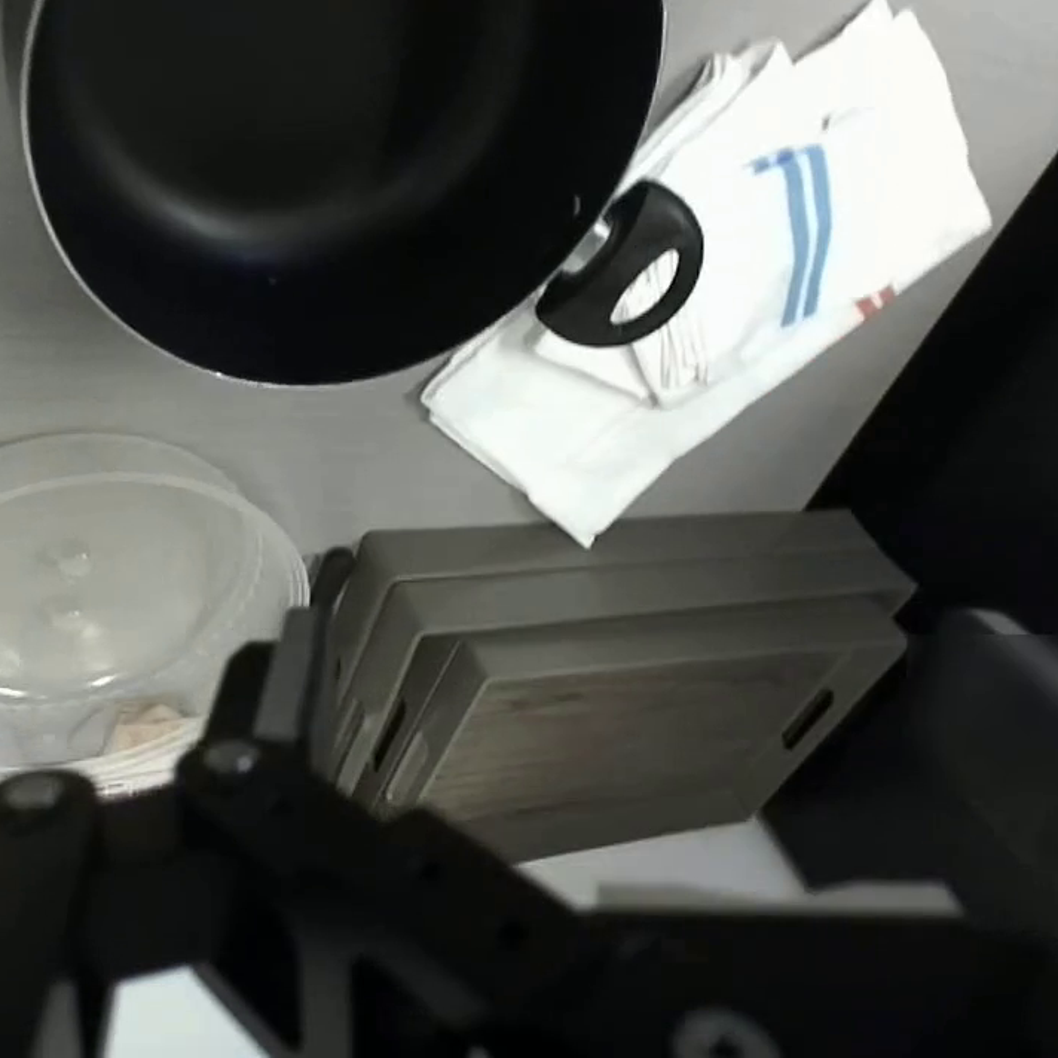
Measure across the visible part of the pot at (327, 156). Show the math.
Real size ≈ 28.2 cm
Edge pixels: (34, 186), (660, 186)
Size in the image = 660 - 34 = 626 px
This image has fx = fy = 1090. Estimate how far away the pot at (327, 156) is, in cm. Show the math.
Depth = focal length * real size / size in the image = 1090 * 28.2 / 626 = 49.1 cm
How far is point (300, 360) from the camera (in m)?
0.479
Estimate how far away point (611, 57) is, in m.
0.435
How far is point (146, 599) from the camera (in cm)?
68.5
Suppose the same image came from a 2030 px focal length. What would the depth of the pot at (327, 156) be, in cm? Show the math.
Depth = focal length * real size / size in the image = 2030 * 28.2 / 626 = 91.4 cm
